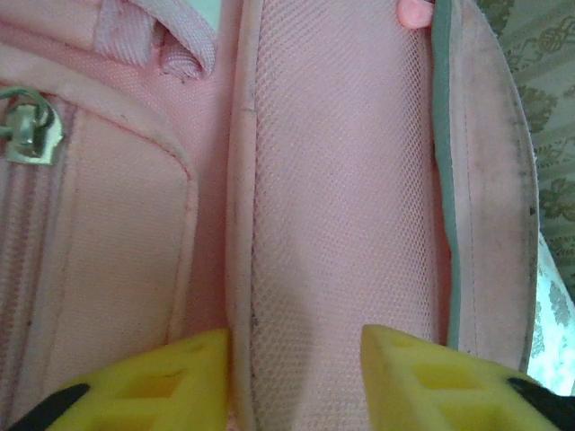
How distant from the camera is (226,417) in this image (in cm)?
8.6

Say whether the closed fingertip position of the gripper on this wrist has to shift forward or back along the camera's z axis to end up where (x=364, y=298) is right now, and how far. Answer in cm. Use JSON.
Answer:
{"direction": "forward", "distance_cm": 2.5}

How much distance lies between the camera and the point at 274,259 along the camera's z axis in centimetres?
9.8

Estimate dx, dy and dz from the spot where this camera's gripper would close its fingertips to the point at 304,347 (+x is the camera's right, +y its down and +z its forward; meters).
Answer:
(0.002, 0.002, 0.003)

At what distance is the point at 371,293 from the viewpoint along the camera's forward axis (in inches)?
4.78

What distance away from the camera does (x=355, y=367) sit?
10.6cm

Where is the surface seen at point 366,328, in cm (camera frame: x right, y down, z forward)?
(1.9, 2.9, 8.9)

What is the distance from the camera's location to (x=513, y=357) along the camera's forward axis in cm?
14.9

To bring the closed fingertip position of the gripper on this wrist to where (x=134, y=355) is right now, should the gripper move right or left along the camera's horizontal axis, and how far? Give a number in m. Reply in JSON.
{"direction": "left", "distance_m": 0.036}

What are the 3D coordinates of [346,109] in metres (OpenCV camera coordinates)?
(0.021, -0.041, 0.134)

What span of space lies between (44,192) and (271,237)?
0.06m

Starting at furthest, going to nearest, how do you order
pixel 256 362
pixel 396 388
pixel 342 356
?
pixel 342 356 → pixel 256 362 → pixel 396 388

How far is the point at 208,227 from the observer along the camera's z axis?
3.79 inches

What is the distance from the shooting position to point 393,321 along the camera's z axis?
122 millimetres

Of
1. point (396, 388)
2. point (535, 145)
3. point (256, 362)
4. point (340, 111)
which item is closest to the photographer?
point (396, 388)

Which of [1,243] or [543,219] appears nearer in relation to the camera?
[1,243]

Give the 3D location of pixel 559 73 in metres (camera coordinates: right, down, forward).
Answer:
(0.340, -0.181, 0.439)

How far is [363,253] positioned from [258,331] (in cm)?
5.3

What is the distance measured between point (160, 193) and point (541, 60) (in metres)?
0.54

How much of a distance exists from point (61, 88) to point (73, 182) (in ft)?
0.07

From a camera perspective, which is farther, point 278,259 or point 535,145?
point 535,145

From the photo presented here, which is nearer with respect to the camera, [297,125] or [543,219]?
[297,125]

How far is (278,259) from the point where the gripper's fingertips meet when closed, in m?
0.02

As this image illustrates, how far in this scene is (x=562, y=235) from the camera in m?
0.51

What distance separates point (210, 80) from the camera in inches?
4.10

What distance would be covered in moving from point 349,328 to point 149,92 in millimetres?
90

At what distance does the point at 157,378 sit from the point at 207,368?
10 millimetres
